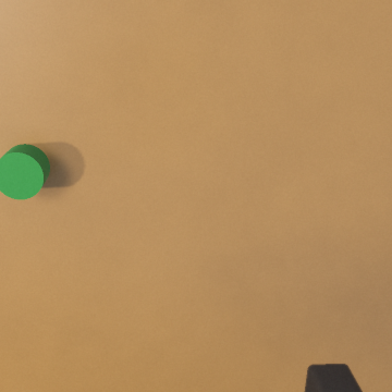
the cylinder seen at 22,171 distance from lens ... 0.260 m
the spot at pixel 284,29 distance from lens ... 0.269 m
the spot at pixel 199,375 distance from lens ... 0.347 m
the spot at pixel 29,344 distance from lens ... 0.323 m
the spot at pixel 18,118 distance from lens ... 0.269 m
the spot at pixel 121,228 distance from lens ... 0.300 m
